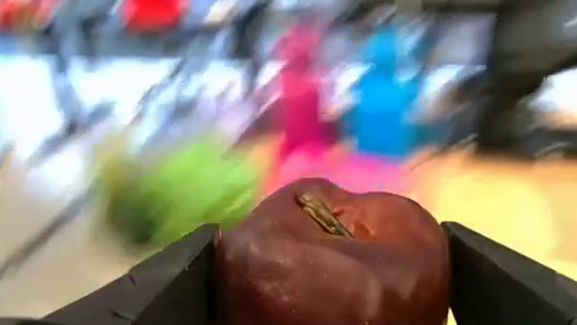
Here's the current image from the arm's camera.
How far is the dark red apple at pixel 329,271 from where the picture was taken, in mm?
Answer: 79
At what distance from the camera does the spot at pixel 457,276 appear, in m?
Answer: 0.090
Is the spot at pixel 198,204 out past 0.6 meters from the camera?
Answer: nope
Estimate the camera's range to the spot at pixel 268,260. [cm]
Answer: 8.2
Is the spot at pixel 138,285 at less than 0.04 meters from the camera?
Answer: nope
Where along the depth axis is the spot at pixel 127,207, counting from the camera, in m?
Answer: 0.282
